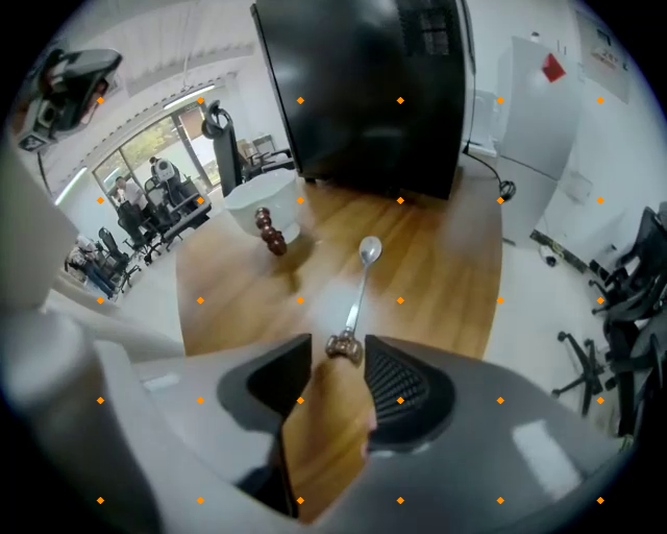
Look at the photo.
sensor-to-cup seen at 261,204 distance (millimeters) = 155
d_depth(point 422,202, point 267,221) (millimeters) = 93
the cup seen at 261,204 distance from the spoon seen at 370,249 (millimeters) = 132
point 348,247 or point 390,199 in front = point 348,247
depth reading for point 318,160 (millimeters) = 312
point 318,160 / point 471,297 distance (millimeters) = 363
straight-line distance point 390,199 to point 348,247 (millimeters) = 137
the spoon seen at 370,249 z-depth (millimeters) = 181
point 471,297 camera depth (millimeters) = 121
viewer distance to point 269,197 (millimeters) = 156
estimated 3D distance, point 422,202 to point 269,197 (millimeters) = 239
